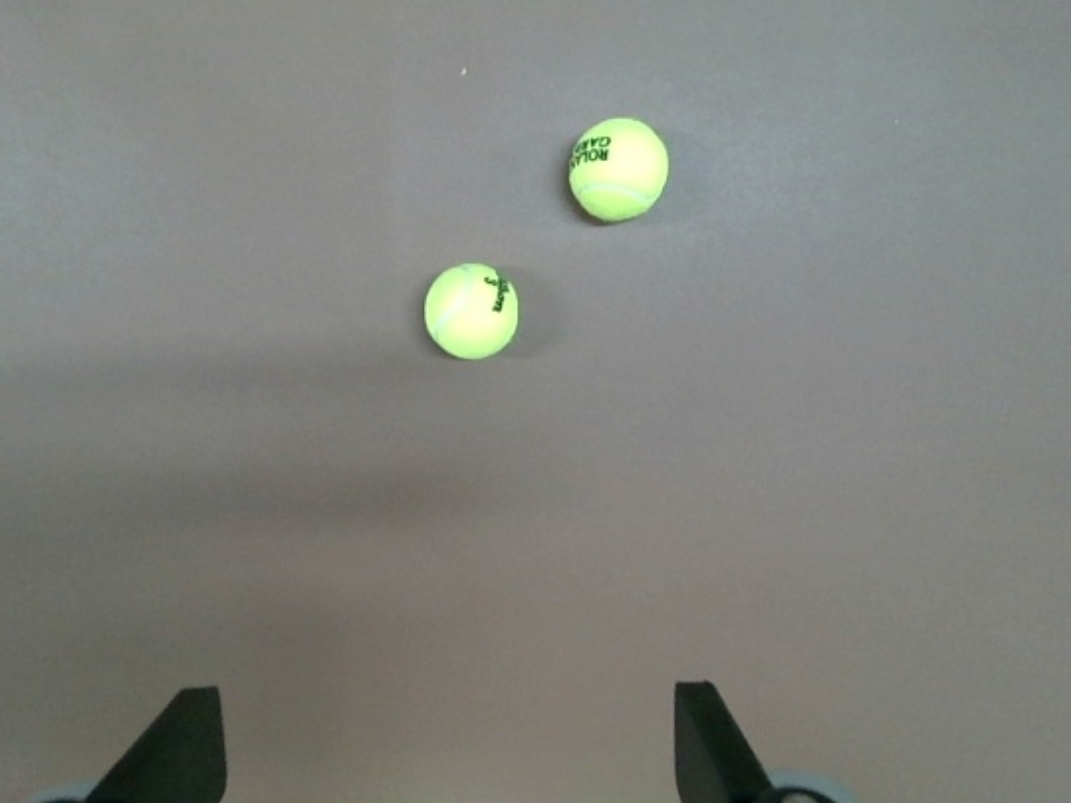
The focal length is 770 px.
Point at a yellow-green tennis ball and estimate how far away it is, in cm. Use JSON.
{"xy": [621, 155], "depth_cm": 50.2}
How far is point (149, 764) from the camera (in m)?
0.12
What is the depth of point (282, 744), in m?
0.68
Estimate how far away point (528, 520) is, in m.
0.62
